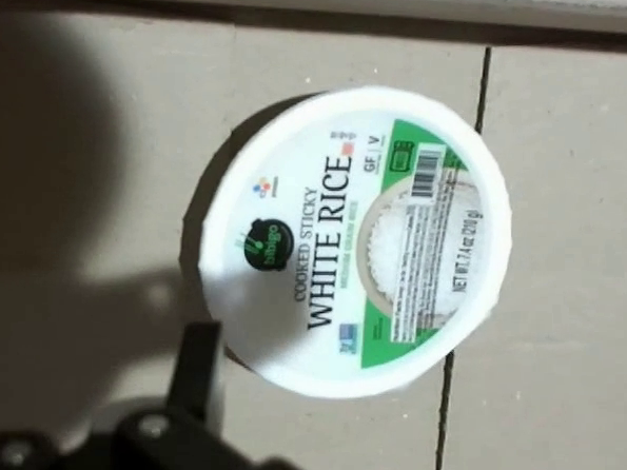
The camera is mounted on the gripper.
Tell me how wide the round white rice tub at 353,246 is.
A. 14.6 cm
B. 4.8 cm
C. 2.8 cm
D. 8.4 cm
A. 14.6 cm

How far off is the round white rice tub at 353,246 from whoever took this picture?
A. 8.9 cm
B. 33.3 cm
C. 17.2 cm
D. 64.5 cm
B. 33.3 cm

